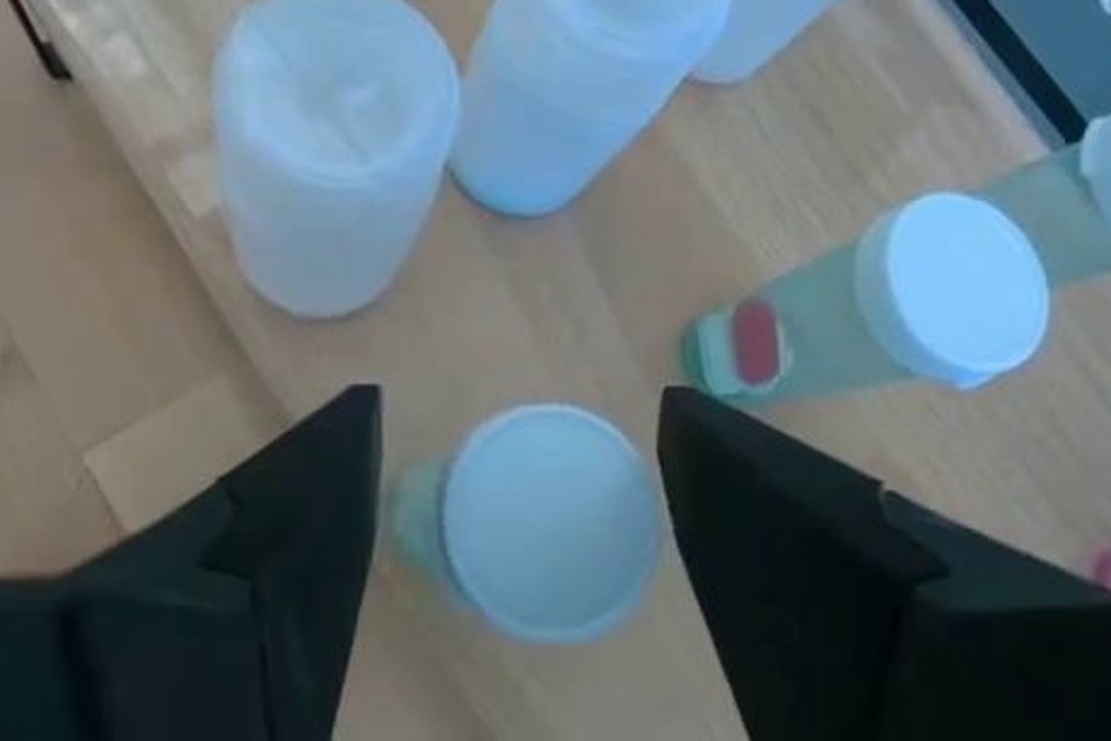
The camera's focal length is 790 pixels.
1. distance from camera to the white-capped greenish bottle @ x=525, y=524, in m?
It's about 0.088 meters away.
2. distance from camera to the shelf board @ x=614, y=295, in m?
It's about 0.164 meters away.
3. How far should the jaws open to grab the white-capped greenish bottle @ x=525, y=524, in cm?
I'd say 2.7 centimeters.
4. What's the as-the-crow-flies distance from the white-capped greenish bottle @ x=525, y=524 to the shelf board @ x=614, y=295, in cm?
About 8.4 centimeters apart.
